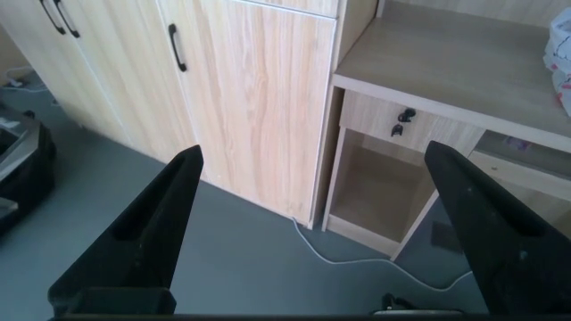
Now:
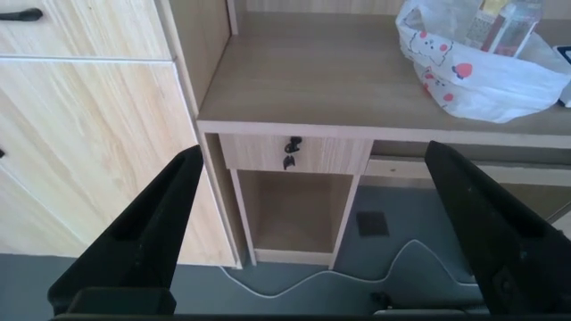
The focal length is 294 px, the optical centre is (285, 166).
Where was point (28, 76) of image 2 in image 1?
[229, 12]
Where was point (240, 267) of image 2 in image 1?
[310, 228]
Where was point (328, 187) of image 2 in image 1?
[414, 186]
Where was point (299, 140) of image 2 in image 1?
[413, 113]
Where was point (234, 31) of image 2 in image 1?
[378, 14]
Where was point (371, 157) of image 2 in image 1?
[476, 148]
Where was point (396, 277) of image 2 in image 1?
[457, 293]
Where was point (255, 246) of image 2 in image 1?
[331, 212]
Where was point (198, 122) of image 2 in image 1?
[334, 75]
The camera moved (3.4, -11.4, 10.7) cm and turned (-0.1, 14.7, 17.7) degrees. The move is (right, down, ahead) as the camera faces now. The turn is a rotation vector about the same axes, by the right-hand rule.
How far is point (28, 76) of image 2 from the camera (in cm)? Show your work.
In image 1: (229, 12)
Lens distortion: small
Corrected for the turn = (229, 12) rotated by (0.1, -14.7, -17.7) degrees = (94, 34)
Disparity in x = 94 − 28 = 66 px
Pixels from centre = 94 − 285 = -191 px
Depth = (focal length × move right − pixels from centre × move ahead) ÷ disparity = (294 × 3.4 − (-191) × 10.7) ÷ 66 = (999.6 − (-2043.7)) ÷ 66 = 3043.3 ÷ 66 = 46.1 cm
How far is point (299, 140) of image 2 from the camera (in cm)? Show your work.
In image 1: (413, 113)
Lens distortion: small
Corrected for the turn = (413, 113) rotated by (0.1, -14.7, -17.7) degrees = (312, 93)
Disparity in y = 93 − 140 = -47 px
Pixels from centre = 93 − 166 = -73 px
Depth = (focal length × move down − pixels from centre × move ahead) ÷ disparity = (294 × (-11.4) − (-73) × 10.7) ÷ (-47) = (-3351.6 − (-781.1)) ÷ (-47) = -2570.5 ÷ (-47) = 54.7 cm
